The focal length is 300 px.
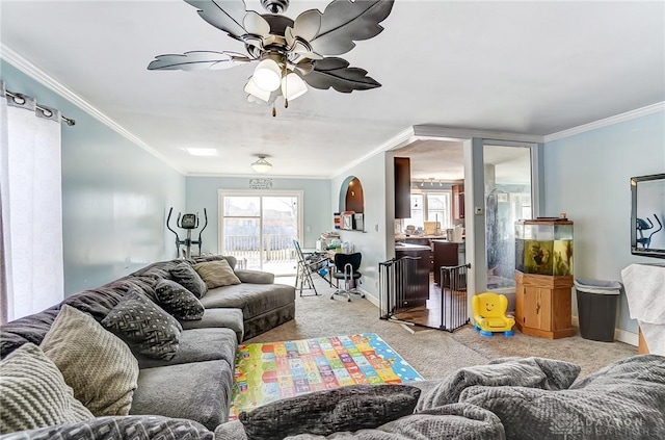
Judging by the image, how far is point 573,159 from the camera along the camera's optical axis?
3.87m

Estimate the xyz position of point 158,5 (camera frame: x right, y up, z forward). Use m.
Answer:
(-0.88, 1.08, 1.52)

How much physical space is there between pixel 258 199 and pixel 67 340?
6.44 m

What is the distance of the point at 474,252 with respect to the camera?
13.0 feet

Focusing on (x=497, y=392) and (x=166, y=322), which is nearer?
(x=497, y=392)

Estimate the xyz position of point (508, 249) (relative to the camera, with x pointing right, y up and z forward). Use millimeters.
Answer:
(2470, -408, 4227)

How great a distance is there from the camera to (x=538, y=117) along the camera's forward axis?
335 centimetres

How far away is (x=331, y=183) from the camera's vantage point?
314 inches

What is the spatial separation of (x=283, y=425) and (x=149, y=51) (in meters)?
2.27

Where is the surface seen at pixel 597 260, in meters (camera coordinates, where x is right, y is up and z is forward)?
(3.17, -0.48, 3.60)

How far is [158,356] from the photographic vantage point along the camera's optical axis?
75.7 inches

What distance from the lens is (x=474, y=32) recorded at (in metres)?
1.76

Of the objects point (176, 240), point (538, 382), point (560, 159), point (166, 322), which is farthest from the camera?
point (176, 240)

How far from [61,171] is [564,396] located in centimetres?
334

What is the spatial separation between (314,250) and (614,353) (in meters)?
5.67

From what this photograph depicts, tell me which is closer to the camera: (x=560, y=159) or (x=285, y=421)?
(x=285, y=421)

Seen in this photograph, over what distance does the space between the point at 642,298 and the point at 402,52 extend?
10.00 feet

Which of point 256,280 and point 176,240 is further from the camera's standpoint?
point 176,240

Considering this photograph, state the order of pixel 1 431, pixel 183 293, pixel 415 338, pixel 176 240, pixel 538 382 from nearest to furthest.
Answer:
pixel 1 431
pixel 538 382
pixel 183 293
pixel 415 338
pixel 176 240

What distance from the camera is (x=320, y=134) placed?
13.1ft

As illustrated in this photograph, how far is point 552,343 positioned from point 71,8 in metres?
4.78

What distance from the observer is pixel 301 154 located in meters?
5.23

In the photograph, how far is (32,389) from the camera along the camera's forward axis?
3.18 feet
